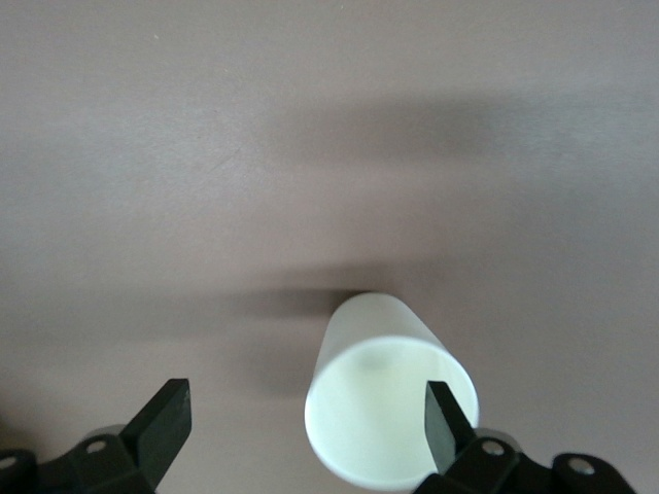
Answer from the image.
Is the distance from the camera to the cup at (376, 437) greater than the distance to the point at (224, 248)? Format: JSON
=> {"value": false}
Could you estimate how far the point at (286, 382) is from the camera (inches)? Format: JSON
=> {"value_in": 10.3}
Roughly how far is the point at (224, 248) from the cup at (376, 437) in the actual scene (inches)? Format: JSON
=> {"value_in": 5.3}
depth from camera for the point at (40, 196)
Answer in inches. Format: JSON
=> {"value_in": 9.0}
Checking: how far is the point at (607, 212) from my camera right now (inches)? Format: JSON
=> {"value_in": 9.3}
